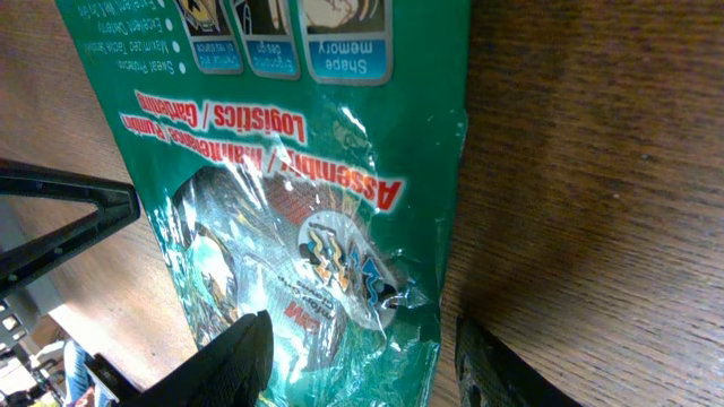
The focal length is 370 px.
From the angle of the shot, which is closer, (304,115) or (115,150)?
(304,115)

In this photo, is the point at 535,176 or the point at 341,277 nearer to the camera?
the point at 535,176

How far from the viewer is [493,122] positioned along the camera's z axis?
0.069 m

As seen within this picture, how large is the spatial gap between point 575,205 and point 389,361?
61 millimetres

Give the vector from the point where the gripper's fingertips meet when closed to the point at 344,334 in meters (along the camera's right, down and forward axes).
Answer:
(-0.004, 0.002, 0.008)

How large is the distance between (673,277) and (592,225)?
15mm

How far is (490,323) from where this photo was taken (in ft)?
0.298

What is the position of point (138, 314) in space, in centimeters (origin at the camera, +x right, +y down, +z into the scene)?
(-17.6, 9.0, 29.1)

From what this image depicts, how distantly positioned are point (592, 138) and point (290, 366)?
113mm

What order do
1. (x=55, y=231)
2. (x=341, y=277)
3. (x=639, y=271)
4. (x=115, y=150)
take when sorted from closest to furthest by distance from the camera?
1. (x=639, y=271)
2. (x=341, y=277)
3. (x=55, y=231)
4. (x=115, y=150)

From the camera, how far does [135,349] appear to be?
14.08 inches

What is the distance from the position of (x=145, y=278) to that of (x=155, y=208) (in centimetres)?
12.6

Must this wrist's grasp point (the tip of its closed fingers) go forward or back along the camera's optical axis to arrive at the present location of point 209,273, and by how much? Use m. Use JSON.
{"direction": "forward", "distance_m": 0.042}

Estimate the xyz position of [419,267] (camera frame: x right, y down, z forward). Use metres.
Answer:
(0.013, 0.015, 0.082)

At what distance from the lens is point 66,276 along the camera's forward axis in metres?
0.400

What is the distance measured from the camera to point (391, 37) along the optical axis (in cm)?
6.2

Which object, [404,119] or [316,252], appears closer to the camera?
[404,119]

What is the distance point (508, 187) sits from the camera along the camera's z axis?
2.88 inches

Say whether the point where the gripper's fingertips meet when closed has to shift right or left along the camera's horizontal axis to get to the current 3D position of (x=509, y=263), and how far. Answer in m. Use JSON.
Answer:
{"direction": "right", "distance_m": 0.033}

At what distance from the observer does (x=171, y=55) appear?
9.3 cm

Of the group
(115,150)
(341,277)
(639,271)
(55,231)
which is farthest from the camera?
(115,150)

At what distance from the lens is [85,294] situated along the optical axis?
38.0 centimetres

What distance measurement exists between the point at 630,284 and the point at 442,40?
0.057 metres

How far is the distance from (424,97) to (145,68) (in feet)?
0.269

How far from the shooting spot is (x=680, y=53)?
0.051 metres

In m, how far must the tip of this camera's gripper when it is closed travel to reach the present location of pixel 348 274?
0.017

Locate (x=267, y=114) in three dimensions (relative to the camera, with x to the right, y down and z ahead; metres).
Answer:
(-0.021, -0.020, 0.084)
